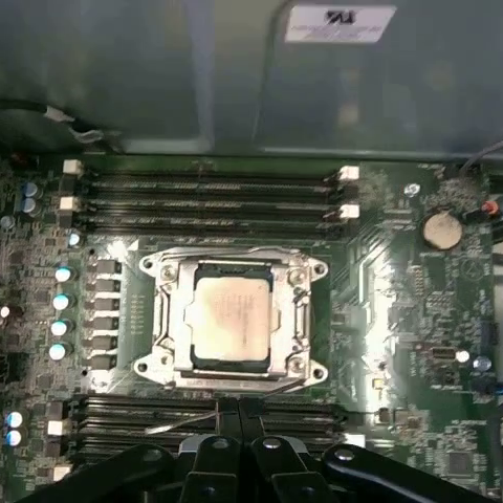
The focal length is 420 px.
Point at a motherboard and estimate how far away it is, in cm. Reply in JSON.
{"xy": [150, 287], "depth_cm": 23.2}
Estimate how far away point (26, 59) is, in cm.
15.6
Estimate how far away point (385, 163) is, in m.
0.24
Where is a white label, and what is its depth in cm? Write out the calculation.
Location: (313, 23)
Edges: (288, 24), (388, 24)
Size in pixels = 388 − 288 = 100 px
Actual size ≈ 3.1 cm
Distance = focal length × actual size / size in pixels = 420 × 3.1 / 100 = 13.0 cm
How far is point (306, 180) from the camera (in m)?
0.23
